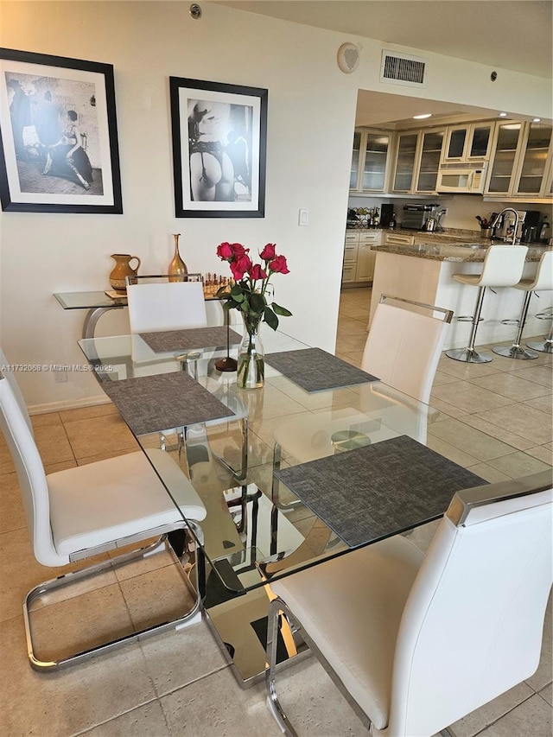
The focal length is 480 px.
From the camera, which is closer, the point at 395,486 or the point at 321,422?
the point at 395,486

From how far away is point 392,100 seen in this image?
13.1ft

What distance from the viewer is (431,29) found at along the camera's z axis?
10.6ft

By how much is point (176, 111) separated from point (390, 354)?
2.10 m

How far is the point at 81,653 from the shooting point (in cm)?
150

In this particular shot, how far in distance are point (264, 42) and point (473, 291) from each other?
3019mm

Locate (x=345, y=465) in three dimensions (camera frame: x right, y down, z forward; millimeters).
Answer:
(190, 268, 1328)

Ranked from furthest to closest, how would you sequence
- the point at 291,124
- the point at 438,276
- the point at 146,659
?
the point at 438,276 → the point at 291,124 → the point at 146,659

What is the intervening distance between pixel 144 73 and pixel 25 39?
63 centimetres

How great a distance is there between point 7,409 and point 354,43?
351 cm

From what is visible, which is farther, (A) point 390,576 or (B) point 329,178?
(B) point 329,178

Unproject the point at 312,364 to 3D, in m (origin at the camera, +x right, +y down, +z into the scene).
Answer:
(0.15, -0.02, 2.04)

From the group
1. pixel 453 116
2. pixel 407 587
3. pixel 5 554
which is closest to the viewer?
pixel 407 587

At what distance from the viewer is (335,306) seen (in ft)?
13.4

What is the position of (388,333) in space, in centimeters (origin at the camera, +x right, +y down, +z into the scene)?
(51, -16, 217)

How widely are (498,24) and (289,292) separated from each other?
222cm

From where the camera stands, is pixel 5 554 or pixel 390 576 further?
pixel 5 554

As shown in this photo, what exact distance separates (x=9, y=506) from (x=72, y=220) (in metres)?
1.69

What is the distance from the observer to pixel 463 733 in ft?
4.40

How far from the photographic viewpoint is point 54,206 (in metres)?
2.83

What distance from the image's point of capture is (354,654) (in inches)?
41.0

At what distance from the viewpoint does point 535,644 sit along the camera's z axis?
3.43ft

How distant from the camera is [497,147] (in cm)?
611
